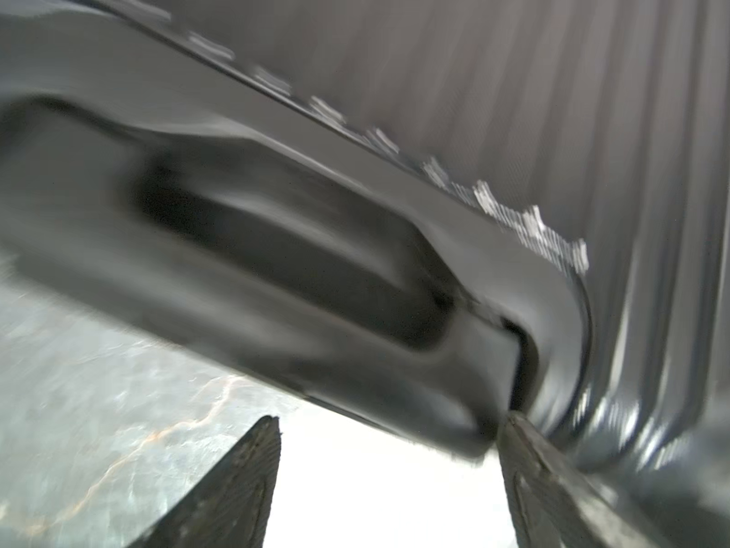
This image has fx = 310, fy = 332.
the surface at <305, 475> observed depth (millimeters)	274
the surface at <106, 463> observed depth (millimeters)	256
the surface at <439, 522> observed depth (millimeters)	282
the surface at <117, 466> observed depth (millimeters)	256
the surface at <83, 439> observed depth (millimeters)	257
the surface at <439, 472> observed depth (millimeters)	290
